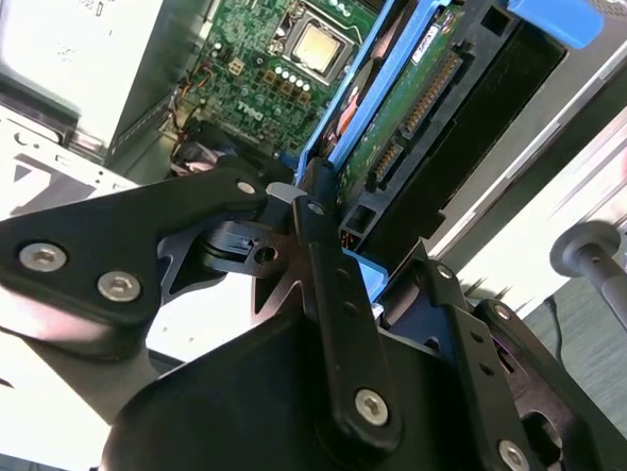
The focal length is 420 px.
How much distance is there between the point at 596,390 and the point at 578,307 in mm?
600

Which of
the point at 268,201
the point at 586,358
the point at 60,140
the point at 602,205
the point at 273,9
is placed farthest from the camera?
the point at 586,358

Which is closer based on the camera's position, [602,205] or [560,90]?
[560,90]

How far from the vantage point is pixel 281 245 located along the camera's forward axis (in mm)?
114

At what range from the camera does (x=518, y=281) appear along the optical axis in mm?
537

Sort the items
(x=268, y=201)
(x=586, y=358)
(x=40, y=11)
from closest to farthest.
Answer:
(x=268, y=201)
(x=40, y=11)
(x=586, y=358)

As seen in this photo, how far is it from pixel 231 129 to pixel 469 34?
337mm

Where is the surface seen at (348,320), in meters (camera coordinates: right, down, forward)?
(0.007, 0.016, 0.080)

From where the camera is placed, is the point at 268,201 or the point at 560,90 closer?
the point at 268,201

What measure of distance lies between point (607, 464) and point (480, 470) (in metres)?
0.036

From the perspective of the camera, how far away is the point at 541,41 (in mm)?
106

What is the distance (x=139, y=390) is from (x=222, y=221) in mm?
46

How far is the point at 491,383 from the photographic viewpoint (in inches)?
3.26

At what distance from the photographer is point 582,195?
0.468 m

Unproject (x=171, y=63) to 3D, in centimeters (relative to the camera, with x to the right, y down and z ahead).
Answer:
(-11.3, -13.8, 33.6)

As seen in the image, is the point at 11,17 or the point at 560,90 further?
the point at 560,90

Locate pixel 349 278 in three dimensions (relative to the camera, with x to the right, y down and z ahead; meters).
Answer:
(0.008, 0.009, 0.093)

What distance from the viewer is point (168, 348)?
24.56 inches

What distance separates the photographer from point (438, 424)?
0.076 m

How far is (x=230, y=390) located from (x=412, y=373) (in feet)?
0.128

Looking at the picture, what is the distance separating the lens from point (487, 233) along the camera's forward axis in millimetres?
294

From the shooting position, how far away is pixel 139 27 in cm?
24.0
